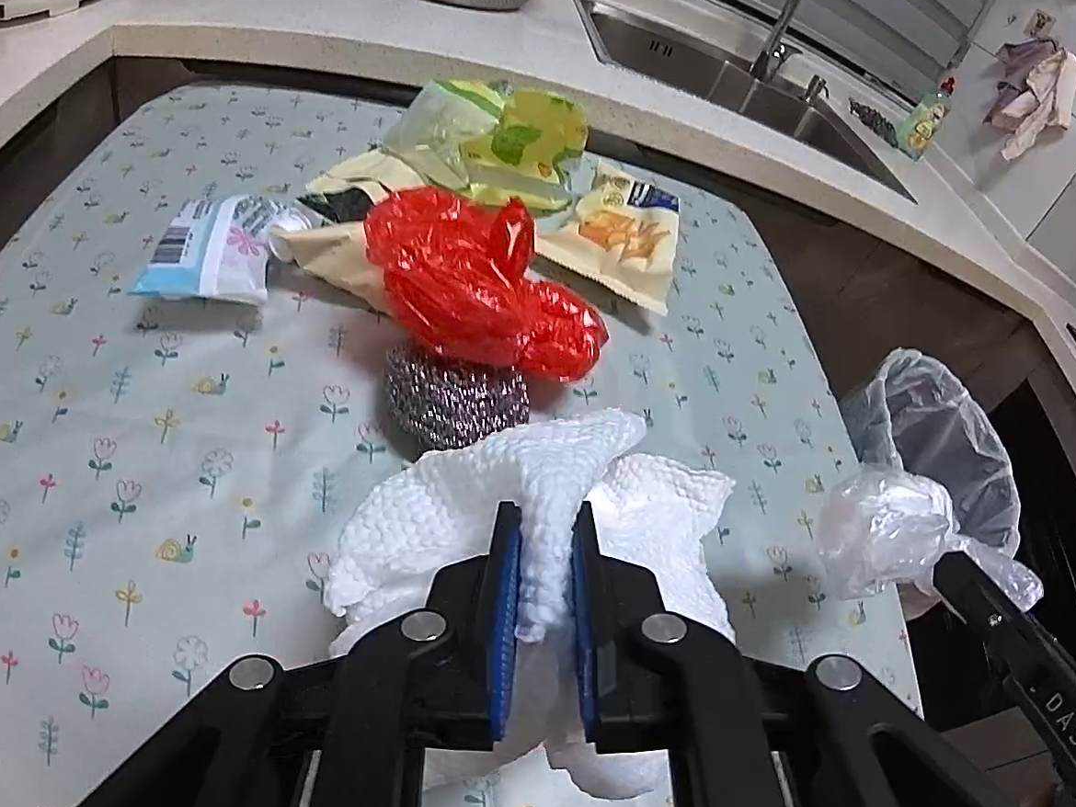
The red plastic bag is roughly 6.8 cm across.
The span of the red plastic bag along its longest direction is 11.7 cm.
